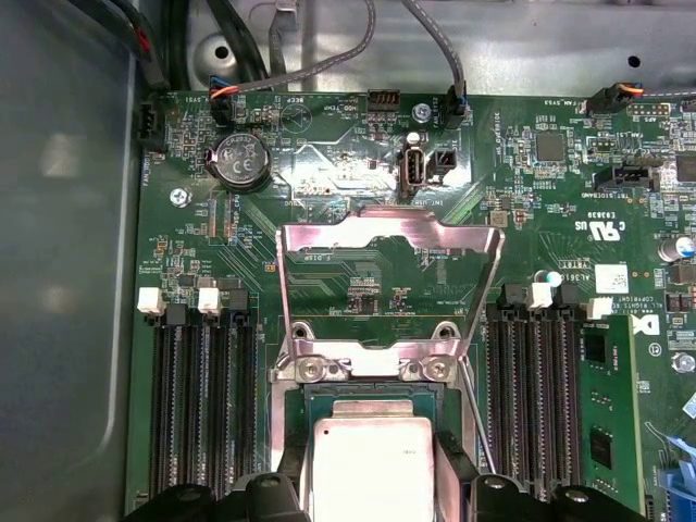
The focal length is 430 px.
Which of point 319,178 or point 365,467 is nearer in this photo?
point 365,467

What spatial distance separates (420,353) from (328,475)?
2.07 inches

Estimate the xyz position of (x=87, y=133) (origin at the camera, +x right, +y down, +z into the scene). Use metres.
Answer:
(-0.084, -0.043, 0.137)

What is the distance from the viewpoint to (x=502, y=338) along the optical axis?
0.529 ft

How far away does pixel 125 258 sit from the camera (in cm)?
15.9

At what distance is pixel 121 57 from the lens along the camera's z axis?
0.16 meters

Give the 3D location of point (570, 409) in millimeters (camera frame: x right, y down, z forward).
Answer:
(82, 53, 157)

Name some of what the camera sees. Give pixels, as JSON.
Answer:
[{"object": "cpu cover", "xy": [388, 233]}]

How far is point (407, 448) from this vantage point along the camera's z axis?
14.5 centimetres

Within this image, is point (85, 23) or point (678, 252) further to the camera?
point (678, 252)

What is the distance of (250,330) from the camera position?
0.16m

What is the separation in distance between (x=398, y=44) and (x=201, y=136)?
0.10m

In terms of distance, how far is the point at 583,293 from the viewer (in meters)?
0.17

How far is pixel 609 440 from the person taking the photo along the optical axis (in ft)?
0.46

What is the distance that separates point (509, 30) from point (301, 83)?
0.318 ft

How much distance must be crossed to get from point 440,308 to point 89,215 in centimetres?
12.7

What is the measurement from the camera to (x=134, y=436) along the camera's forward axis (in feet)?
0.51
